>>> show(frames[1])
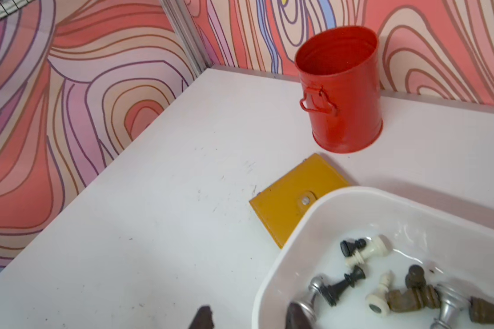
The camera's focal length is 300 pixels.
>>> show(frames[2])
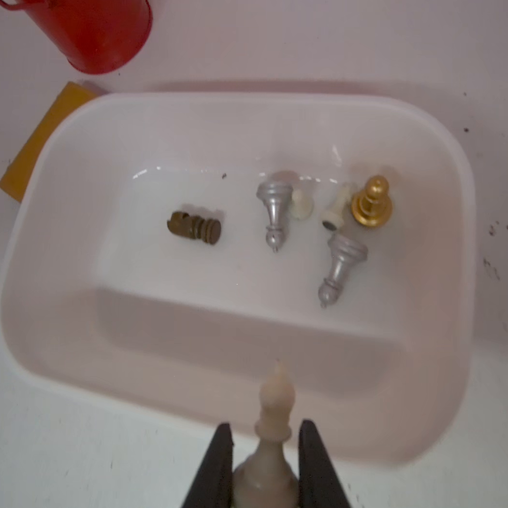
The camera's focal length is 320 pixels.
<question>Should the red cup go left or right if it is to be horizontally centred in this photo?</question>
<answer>Right.</answer>
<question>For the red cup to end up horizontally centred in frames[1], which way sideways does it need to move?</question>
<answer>Left.</answer>
